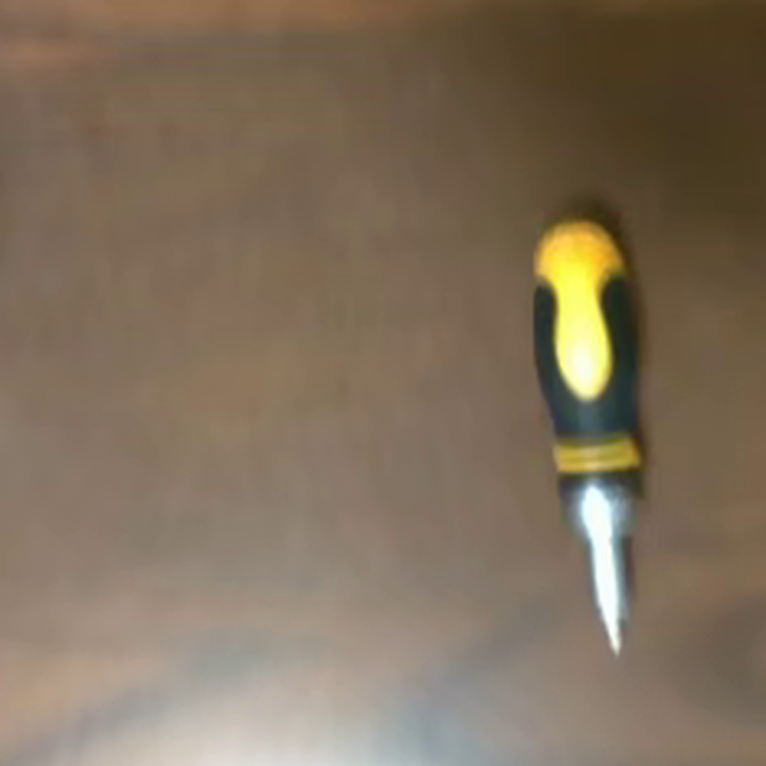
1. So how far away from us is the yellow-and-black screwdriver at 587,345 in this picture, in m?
0.291
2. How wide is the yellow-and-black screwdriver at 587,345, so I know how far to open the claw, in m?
0.024
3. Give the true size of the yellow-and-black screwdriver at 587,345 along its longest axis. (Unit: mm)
105
